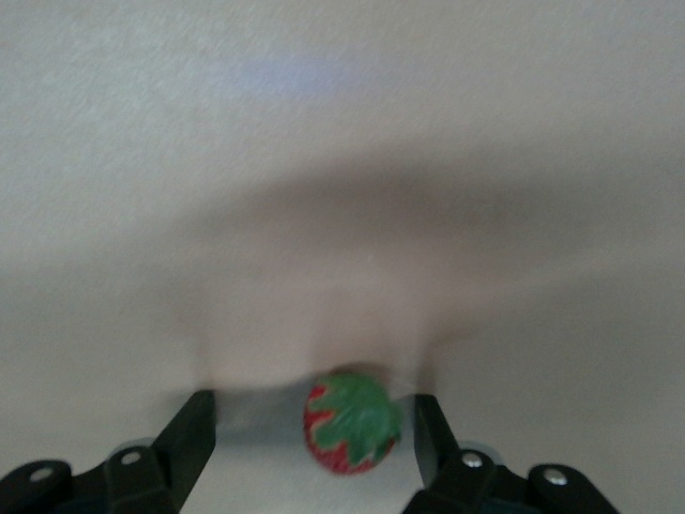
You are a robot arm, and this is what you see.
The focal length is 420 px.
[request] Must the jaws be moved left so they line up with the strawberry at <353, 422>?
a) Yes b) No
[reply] b) No
